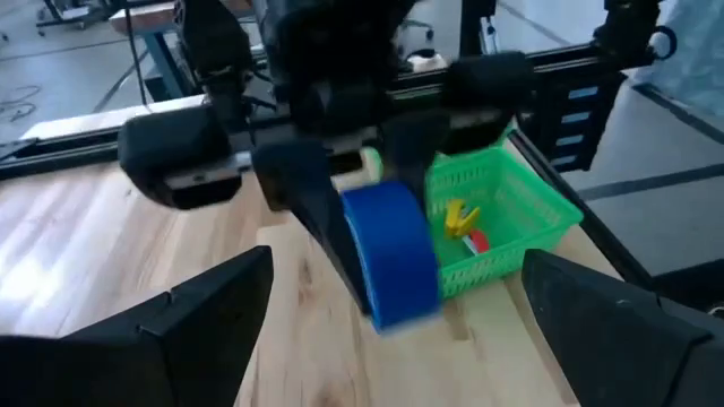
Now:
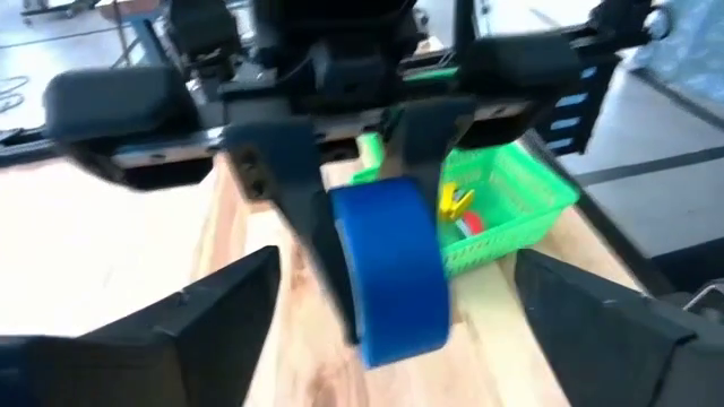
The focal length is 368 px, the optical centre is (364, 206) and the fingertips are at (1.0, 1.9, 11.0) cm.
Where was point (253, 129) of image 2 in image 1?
[274, 150]
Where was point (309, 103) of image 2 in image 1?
[318, 126]
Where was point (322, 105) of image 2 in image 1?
[329, 127]
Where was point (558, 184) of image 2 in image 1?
[562, 201]
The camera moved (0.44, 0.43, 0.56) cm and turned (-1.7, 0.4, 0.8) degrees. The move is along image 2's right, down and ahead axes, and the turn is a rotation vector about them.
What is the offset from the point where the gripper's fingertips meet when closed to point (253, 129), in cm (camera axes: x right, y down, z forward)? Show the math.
In image 1: (274, 150)
Lens distortion: small
Without the rotation = (274, 150) rotated by (1.7, -0.4, -0.8) degrees = (270, 140)
Disparity in x = 270 − 253 = 17 px
Pixels from centre = 270 − 364 = -94 px
Depth = (focal length × move right − pixels from centre × move ahead) ÷ disparity = (368 × 0.44 − (-94) × 0.56) ÷ 17 = (161.92 − (-52.64)) ÷ 17 = 214.56 ÷ 17 = 12.6 cm
Right of the camera = (x − centre x) × depth ÷ focal length = (253 − 364) × 12.6 ÷ 368 = -3.8 cm
Down from the camera = (y − centre y) × depth ÷ focal length = (129 − 206) × 12.6 ÷ 368 = -2.6 cm
From the fingertips = (right, down, depth) − fingertips = (-3.8, -2.6, 12.6) − (1.0, 1.9, 11.0) = (-4.8, -4.5, 1.6) cm
Between the fingers? no
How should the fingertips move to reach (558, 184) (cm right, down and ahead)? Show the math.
In image 1: (562, 201)
Lens distortion: small
Without the rotation = (562, 201) rotated by (1.7, -0.4, -0.8) degrees = (559, 187)
Disparity in y = 187 − 184 = 3 px, too small to triangulate
Depth by eye ≈ 28.9 cm
Right of the camera ≈ 15.4 cm
Down from the camera ≈ -1.7 cm
From the fingertips = (right, down, depth) − fingertips = (15.4, -1.7, 28.9) − (1.0, 1.9, 11.0) = (14.4, -3.6, 17.9) cm
Between the fingers? no
